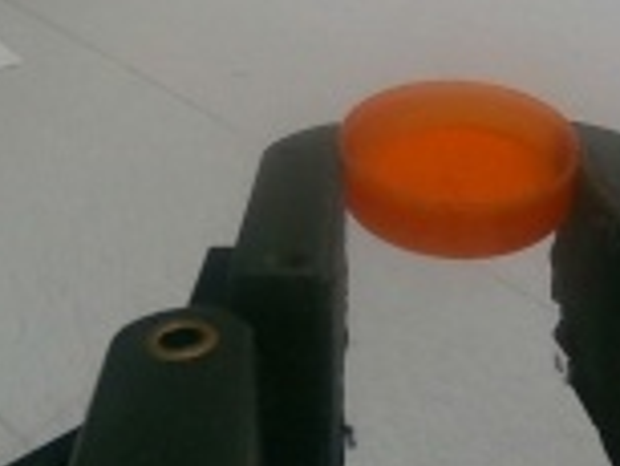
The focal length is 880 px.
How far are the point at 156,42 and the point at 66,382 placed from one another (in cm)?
11.6

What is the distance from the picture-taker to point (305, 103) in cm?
24.2

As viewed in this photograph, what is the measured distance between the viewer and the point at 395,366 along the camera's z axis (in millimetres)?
185

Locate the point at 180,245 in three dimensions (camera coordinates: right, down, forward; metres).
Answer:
(-0.029, 0.002, 0.206)

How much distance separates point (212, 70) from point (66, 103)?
0.134 feet

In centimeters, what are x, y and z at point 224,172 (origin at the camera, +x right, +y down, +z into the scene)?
(-2.1, -1.6, 22.3)

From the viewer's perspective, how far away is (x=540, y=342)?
0.623ft

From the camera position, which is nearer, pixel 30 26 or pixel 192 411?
pixel 192 411

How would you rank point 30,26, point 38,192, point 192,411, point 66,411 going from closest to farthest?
point 192,411, point 66,411, point 38,192, point 30,26

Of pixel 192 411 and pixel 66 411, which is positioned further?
pixel 66 411

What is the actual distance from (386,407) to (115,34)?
145mm

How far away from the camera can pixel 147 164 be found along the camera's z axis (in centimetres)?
22.4

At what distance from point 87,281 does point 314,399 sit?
133 mm

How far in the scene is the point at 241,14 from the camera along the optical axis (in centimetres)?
27.1

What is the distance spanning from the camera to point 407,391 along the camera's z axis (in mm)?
181

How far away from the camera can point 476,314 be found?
0.638ft

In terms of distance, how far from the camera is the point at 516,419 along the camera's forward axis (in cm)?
17.7

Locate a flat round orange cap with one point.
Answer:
[455,164]
